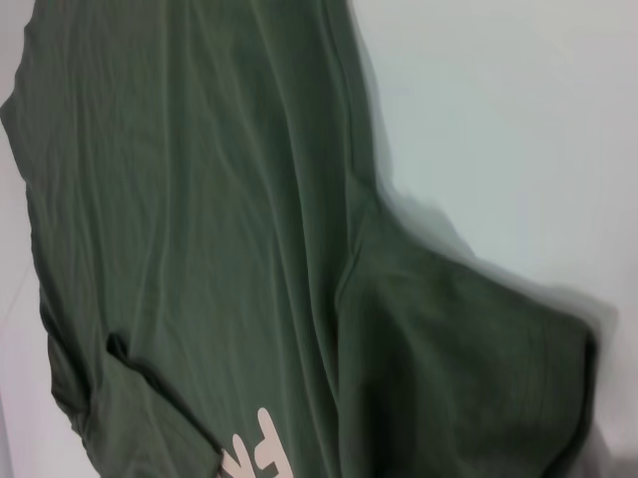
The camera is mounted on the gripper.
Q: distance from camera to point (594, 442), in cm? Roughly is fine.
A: around 19 centimetres
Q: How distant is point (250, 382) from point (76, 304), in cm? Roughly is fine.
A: around 30 centimetres
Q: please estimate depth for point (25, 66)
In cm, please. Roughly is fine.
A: around 66 centimetres
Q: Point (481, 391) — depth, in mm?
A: around 215 millimetres
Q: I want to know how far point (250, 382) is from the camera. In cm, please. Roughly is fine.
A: around 34 centimetres
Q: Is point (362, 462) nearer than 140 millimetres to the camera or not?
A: nope
